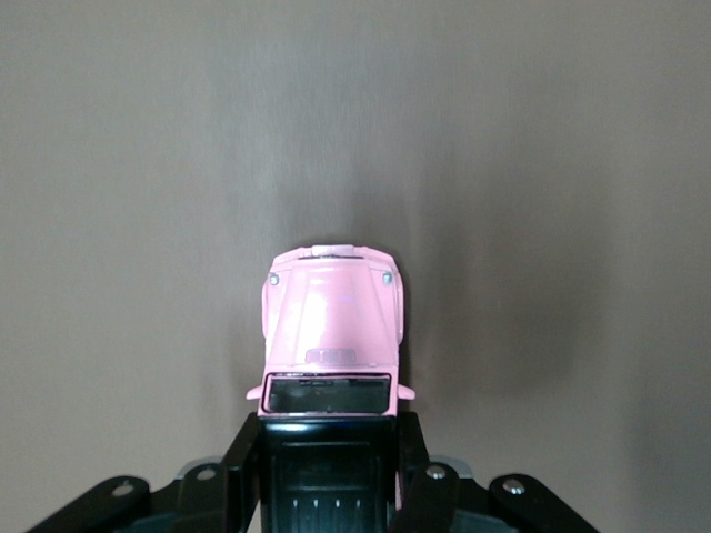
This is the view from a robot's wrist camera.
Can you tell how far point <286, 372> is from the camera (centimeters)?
13.4 centimeters

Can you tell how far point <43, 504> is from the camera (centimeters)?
17.3 centimeters

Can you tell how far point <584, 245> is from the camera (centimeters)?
15.6 centimeters

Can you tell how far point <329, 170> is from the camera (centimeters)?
15.7 centimeters

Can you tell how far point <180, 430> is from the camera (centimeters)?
16.8 centimeters

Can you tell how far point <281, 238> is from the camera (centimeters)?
16.0 centimeters

